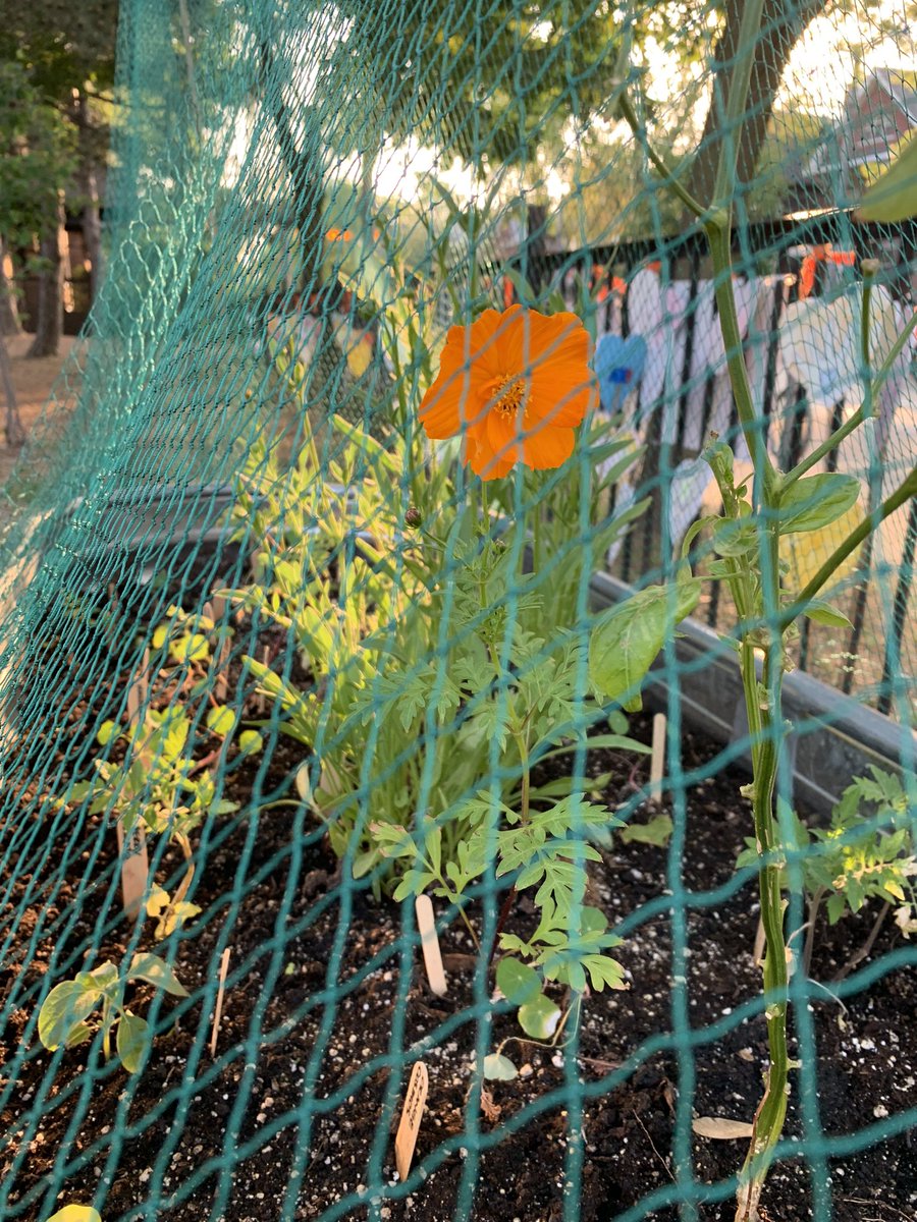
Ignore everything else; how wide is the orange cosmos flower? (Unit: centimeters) It measures about 7.1 centimetres.
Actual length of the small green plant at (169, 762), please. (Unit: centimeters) Probably 16.9 centimetres.
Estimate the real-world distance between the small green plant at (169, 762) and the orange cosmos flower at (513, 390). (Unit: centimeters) Looks like 26.8 centimetres.
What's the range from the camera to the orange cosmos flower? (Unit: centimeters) Roughly 54.0 centimetres from the viewpoint.
